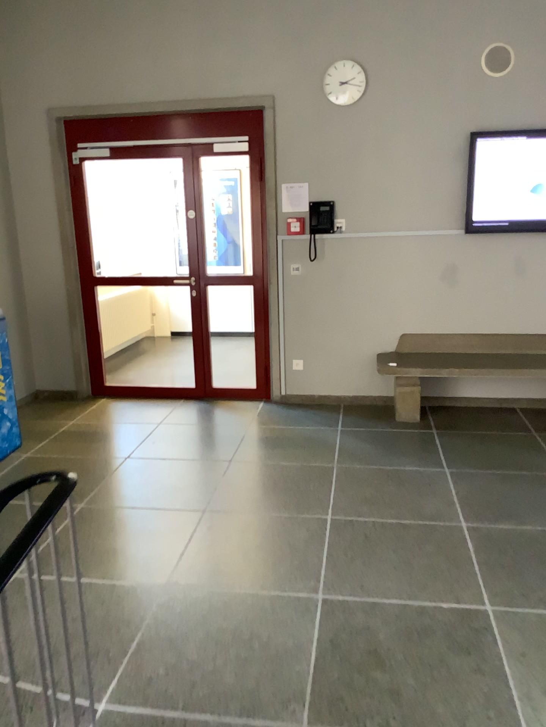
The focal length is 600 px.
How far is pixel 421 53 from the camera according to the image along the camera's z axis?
4414mm

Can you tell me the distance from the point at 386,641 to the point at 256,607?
548mm

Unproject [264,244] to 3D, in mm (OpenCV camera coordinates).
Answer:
(-60, -910, 4887)

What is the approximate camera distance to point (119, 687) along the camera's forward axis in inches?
81.9

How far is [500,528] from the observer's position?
9.98 feet

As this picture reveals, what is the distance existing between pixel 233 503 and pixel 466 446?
174cm

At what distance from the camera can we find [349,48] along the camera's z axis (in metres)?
4.49

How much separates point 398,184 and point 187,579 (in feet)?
10.9

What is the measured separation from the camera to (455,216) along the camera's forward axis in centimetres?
463

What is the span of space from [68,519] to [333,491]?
1.46 m

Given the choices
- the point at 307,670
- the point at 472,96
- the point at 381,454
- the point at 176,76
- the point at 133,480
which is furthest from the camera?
the point at 176,76

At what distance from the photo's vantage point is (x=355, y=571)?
2727 millimetres

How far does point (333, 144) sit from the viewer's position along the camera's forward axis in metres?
4.65

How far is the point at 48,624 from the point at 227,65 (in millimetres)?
4078

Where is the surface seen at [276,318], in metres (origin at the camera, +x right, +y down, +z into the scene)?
(0.03, -0.31, 4.97)

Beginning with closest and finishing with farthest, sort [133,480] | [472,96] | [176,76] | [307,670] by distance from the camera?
[307,670]
[133,480]
[472,96]
[176,76]

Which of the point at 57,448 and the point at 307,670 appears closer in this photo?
the point at 307,670

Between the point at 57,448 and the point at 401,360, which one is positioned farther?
the point at 401,360

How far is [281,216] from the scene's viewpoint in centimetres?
484

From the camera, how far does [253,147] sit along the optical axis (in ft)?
15.6

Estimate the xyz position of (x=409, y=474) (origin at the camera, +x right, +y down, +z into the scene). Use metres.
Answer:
(0.85, 0.73, 3.69)

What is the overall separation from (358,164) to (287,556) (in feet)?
10.2

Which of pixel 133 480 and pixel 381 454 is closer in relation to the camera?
pixel 133 480
